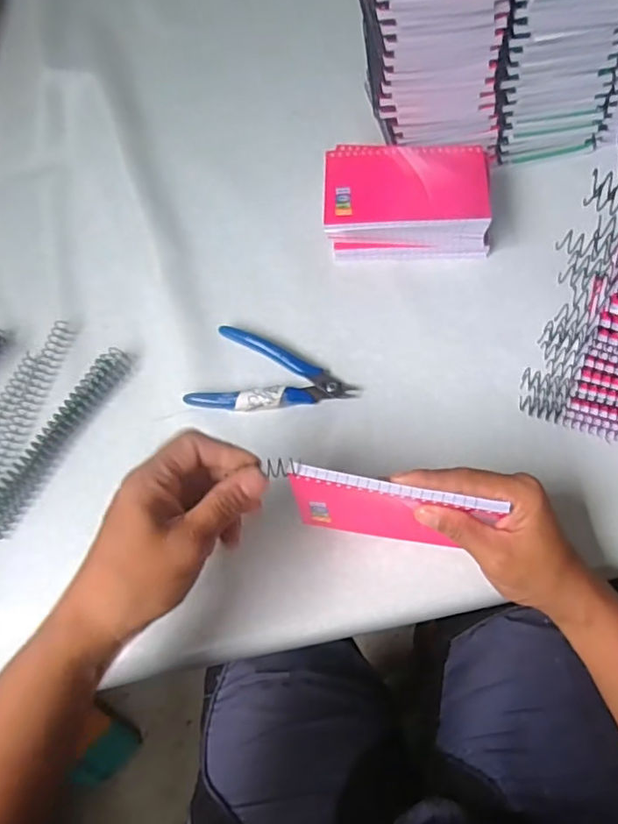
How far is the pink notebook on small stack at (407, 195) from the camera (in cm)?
46.9
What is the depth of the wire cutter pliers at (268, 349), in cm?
44.5
